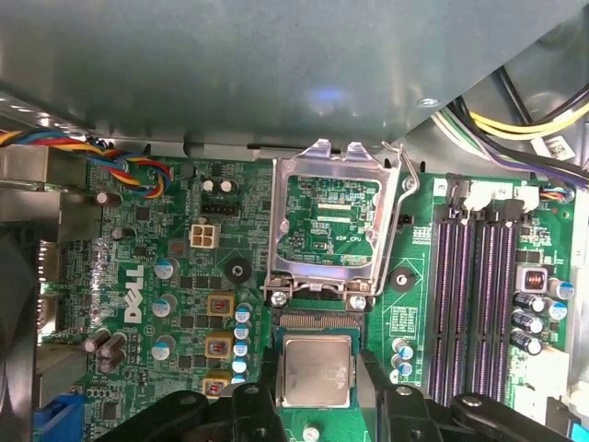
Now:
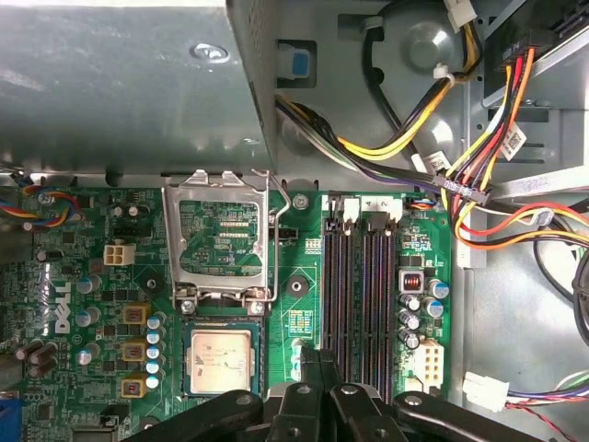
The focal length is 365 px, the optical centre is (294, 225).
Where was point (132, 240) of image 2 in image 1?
[216, 220]
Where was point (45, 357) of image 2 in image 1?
[115, 350]
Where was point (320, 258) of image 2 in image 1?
[429, 249]
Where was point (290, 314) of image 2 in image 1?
[392, 310]
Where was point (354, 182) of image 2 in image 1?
[465, 166]
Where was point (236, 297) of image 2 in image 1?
[339, 290]
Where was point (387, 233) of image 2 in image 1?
[508, 224]
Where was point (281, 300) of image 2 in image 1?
[383, 295]
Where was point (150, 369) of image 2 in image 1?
[237, 368]
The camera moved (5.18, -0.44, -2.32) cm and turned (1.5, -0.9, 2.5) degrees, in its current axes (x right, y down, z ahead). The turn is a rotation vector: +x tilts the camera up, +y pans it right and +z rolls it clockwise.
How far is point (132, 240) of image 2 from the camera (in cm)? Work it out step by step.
In image 1: (216, 220)
Lens distortion: small
With the camera's turn undone = (216, 220) rotated by (-1.5, 0.9, -2.5) degrees = (222, 233)
Disparity in x = 222 - 132 = 90 px
Pixels from centre = 222 - 294 = -72 px
Depth = (focal length * move right - pixels from centre * move ahead) / disparity = (365 * 5.18 - (-72) * (-2.32)) / 90 = (1890.7 - 167.04) / 90 = 1723.66 / 90 = 19.2 cm
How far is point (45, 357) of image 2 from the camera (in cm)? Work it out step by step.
In image 1: (115, 350)
Lens distortion: small
With the camera's turn undone = (115, 350) rotated by (-1.5, 0.9, -2.5) degrees = (126, 367)
Disparity in x = 126 - 45 = 81 px
Pixels from centre = 126 - 294 = -168 px
Depth = (focal length * move right - pixels from centre * move ahead) / disparity = (365 * 5.18 - (-168) * (-2.32)) / 81 = (1890.7 - 389.76) / 81 = 1500.94 / 81 = 18.5 cm
